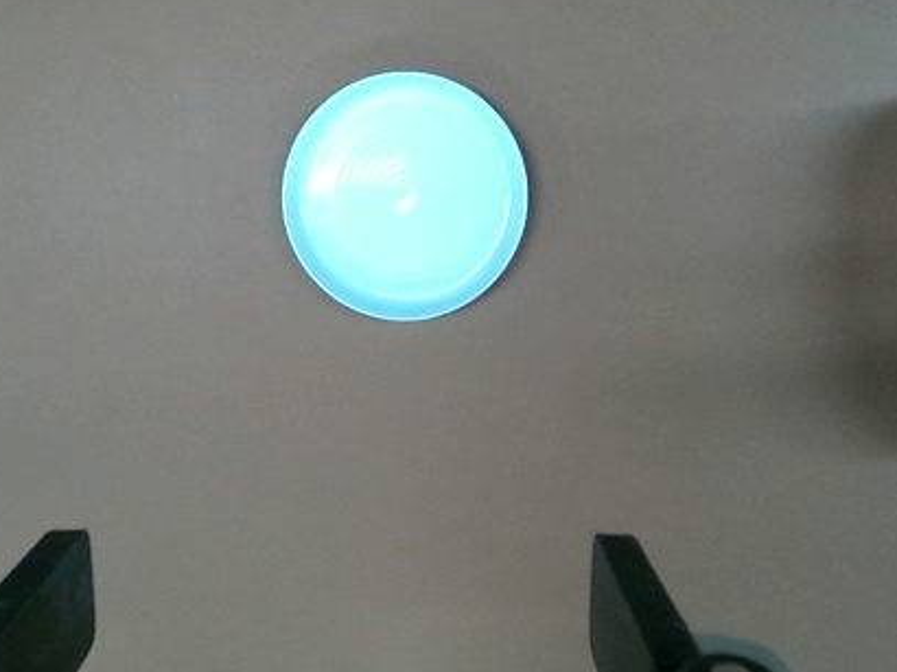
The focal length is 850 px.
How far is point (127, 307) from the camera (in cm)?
69.1
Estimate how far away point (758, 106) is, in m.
0.609
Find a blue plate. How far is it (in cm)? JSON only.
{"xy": [403, 191], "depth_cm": 64.1}
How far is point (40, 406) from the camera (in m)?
0.709
